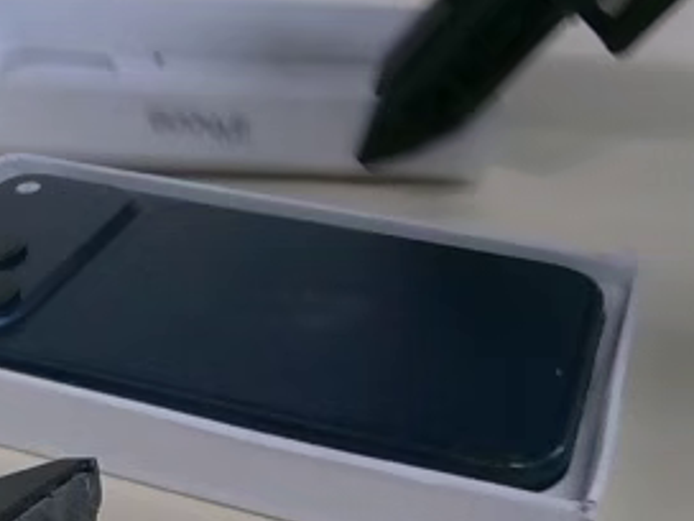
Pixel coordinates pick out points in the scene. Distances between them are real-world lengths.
Now find how far the spot at pixel (x=327, y=330) is from the spot at pixel (x=233, y=83). A rough figure will do. Reply in plain English. The distance separating the spot at pixel (x=233, y=83) and the spot at pixel (x=327, y=330) is roughly 13 cm.
camera to the spot at pixel (x=279, y=154) distance pls
A rough figure will do. Reply in plain English. The camera depth at the spot at pixel (x=279, y=154) is 31 cm.
Which one is deeper in the image, the spot at pixel (x=475, y=14) or the spot at pixel (x=233, y=417)? Reply in plain English. Comparing the spot at pixel (x=233, y=417) with the spot at pixel (x=475, y=14), the object at greater depth is the spot at pixel (x=475, y=14).
i need the depth for the spot at pixel (x=233, y=83)
A rough figure will do. Reply in plain English. Looking through the camera, the spot at pixel (x=233, y=83) is about 31 cm away.
